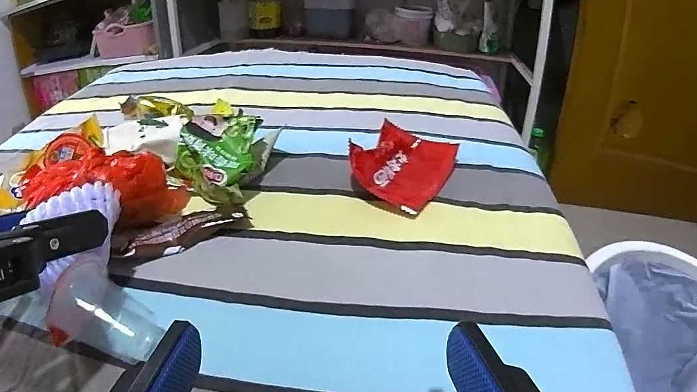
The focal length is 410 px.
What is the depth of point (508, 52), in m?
1.157
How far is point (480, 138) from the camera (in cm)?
35.5
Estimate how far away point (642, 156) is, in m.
1.002
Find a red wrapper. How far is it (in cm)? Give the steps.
Pixel: (406, 169)
Edge pixels: (349, 149), (444, 183)
Size in pixels = √((444 − 349)² + (183 − 149)²) = 101 px
True size ≈ 7.3 cm
Distance = focal length × true size ÷ size in pixels = 410 × 7.3 ÷ 101 = 29.6 cm
